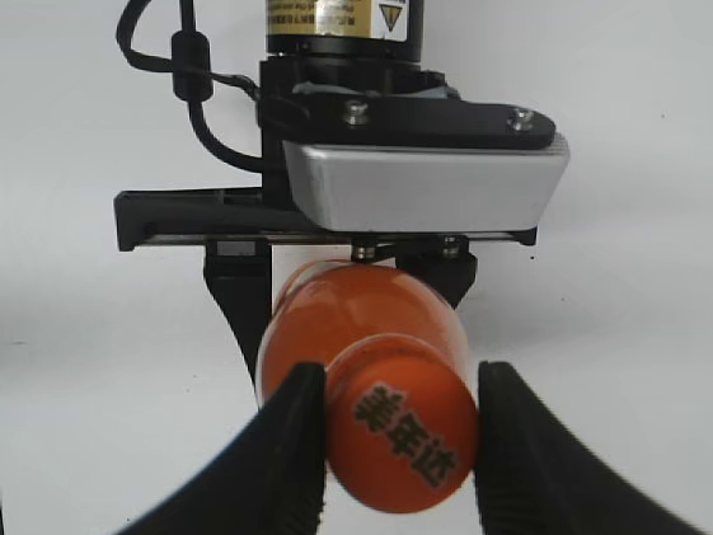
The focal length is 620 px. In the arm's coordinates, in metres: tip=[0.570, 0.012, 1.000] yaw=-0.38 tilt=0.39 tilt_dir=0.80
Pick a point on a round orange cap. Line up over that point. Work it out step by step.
Round orange cap: pixel (404, 433)
Spot straight below the gripper: (403, 411)
Gap right in the image ≈ -0.002 m
Gap up in the image ≈ -0.001 m
Image right, in the arm's axes = (cos(yaw), sin(yaw)) = (cos(-0.38), sin(-0.38)) = (0.929, -0.371)
Image up, in the arm's axes = (-sin(yaw), cos(yaw)) = (0.371, 0.929)
Move = gap right · image right + gap up · image up = -0.002 · (0.929, -0.371) + (-0.001) · (0.371, 0.929) = (-0.002, 0.000) m
New position = tip + move = (0.570, 0.012) + (-0.002, 0.000) = (0.568, 0.012) m
Length of the move = √((-0.002)² + 0.000²) = 0.002 m
Lined up to begin with (within 0.02 m)? 0.002 < 0.02, so yes
